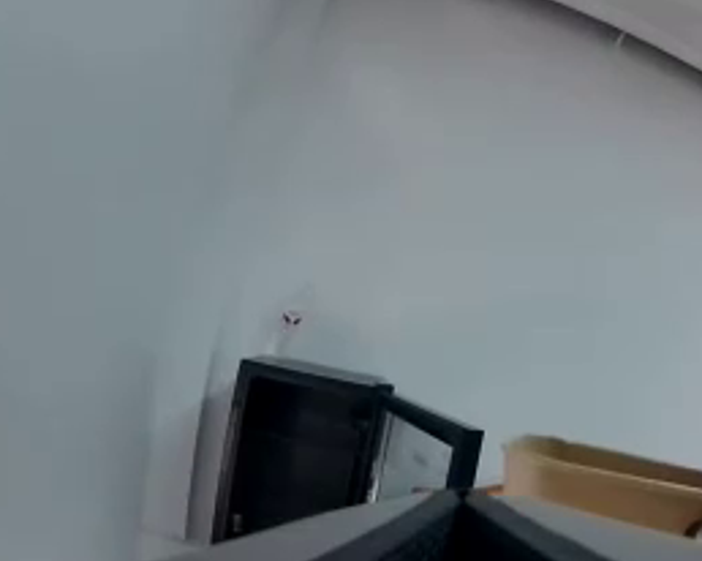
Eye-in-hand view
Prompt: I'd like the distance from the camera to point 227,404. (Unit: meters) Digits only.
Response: 1.38

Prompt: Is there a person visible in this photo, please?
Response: No, nobody is visible.

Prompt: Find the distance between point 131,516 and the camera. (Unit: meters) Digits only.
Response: 1.19

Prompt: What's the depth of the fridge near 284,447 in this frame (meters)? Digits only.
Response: 1.11

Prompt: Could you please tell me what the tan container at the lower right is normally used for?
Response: It is normally used for holding or storing things.

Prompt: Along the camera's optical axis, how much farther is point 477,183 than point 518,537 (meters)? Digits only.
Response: 1.40

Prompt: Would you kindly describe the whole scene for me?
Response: The view is tilted and mostly filled by a plain, pale grey-blue wall. Near the bottom there is a black, box-shaped cabinet with its framed door open, and a tan container is to its right. Part of the gripper shows along the bottom edge.

